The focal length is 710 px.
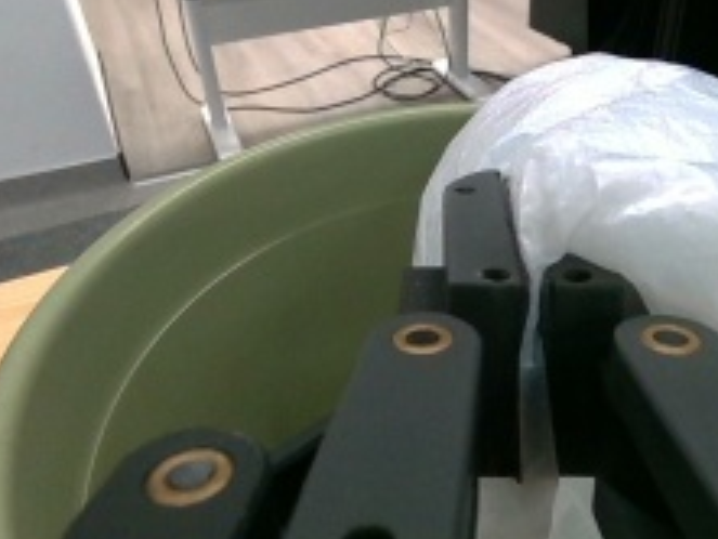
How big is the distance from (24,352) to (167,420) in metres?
0.054

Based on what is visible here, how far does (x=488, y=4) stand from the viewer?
9.195ft

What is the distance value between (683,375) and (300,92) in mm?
2234

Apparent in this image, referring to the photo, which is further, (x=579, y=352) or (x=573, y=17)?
(x=573, y=17)

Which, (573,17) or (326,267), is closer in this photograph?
(326,267)

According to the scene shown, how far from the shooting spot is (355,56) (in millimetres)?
2410

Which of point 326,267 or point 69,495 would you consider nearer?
point 69,495

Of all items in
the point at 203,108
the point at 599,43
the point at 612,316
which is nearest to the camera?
the point at 612,316

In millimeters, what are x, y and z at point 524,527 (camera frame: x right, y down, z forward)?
(24, 38, 101)

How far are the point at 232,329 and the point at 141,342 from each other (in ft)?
0.121

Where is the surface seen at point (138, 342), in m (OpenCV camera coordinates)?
(-0.057, 0.019, 0.198)

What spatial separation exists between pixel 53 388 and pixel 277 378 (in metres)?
0.095

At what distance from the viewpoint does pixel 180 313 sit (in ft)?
0.694

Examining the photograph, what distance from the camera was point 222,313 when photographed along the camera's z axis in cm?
22.6

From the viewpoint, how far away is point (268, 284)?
237 millimetres

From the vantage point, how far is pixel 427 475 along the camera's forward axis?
5.8cm

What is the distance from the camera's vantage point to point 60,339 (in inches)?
6.69

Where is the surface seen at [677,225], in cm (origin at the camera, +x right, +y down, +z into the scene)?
(4.2, -0.6, 8.9)

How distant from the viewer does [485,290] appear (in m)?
0.083

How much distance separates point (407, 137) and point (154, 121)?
6.544ft

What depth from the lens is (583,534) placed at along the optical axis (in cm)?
9.9

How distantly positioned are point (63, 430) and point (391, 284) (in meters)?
0.126

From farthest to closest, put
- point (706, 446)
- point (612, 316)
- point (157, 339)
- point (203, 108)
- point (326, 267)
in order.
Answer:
point (203, 108) > point (326, 267) > point (157, 339) > point (612, 316) > point (706, 446)
